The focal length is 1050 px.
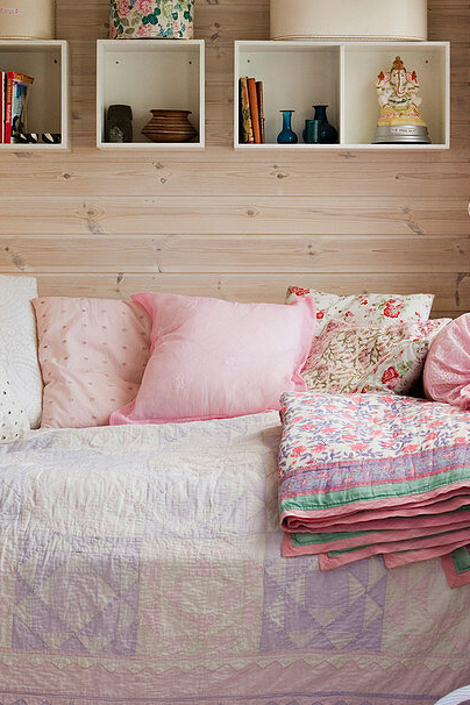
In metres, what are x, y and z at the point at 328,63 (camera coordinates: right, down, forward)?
(0.31, -0.97, 3.47)

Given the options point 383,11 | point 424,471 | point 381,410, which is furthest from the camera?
point 383,11

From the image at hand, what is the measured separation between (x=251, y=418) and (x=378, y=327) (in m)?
0.52

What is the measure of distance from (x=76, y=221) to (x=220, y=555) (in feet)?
5.42

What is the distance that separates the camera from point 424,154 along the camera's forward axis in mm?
3491

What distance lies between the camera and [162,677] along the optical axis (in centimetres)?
221

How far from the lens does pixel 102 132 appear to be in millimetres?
3381

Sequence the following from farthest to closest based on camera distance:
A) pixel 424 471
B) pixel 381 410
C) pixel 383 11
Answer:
1. pixel 383 11
2. pixel 381 410
3. pixel 424 471

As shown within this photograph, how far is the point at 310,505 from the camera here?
217 cm

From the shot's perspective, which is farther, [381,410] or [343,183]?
[343,183]

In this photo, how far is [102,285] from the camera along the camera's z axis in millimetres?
3544

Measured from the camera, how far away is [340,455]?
2.24m

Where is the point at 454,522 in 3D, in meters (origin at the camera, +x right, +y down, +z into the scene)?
(0.45, 0.35, 2.16)

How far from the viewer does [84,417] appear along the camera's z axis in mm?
3070

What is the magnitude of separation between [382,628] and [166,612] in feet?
1.46

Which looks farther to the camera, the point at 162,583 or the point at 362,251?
the point at 362,251

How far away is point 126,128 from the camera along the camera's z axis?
3374 millimetres

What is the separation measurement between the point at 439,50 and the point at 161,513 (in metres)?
1.96

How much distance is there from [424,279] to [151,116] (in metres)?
1.06

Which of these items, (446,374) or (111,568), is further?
(446,374)

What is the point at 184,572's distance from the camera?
2.21 m

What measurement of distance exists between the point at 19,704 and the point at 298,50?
2.23m

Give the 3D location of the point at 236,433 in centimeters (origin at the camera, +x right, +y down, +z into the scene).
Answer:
(0, 21, 271)
